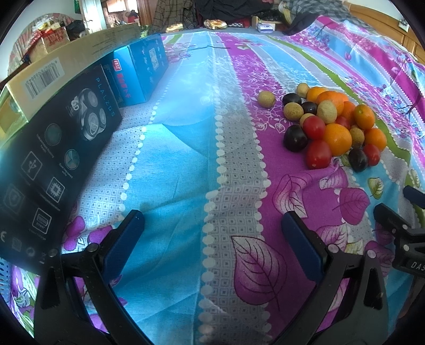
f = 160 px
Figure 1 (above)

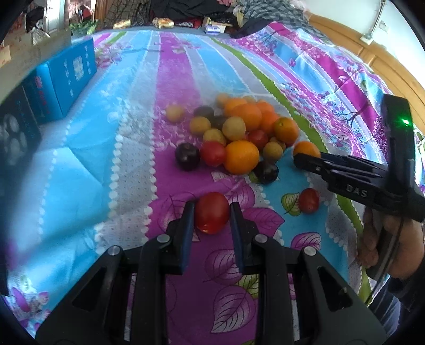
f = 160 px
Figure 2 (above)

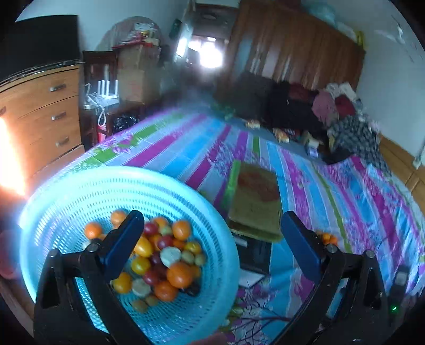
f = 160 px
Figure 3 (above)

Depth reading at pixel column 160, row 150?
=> Approximately 60.6 cm
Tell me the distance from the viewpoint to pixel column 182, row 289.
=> Approximately 21.0 cm
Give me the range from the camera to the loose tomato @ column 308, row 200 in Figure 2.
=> Approximately 14.5 cm
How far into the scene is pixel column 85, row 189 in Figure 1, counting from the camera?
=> Approximately 11.4 cm
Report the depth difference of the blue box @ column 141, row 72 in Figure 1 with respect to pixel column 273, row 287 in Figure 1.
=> Approximately 9.6 cm
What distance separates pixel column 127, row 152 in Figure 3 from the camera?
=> Approximately 53.8 cm
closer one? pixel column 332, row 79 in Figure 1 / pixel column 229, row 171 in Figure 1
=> Pixel column 229, row 171 in Figure 1
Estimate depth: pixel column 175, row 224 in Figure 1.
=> Approximately 10.3 cm
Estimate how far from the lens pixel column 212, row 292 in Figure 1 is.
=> Approximately 7.5 cm
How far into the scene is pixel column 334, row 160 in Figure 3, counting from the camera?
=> Approximately 102.4 cm
